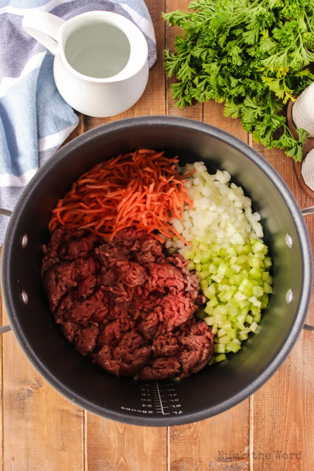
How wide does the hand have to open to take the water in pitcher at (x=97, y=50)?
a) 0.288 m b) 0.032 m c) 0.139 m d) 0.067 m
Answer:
d) 0.067 m
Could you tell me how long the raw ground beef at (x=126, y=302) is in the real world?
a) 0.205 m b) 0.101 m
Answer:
a) 0.205 m
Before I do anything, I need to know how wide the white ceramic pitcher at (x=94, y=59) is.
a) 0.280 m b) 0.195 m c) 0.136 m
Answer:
c) 0.136 m
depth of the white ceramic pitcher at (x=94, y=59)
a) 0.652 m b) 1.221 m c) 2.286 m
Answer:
a) 0.652 m
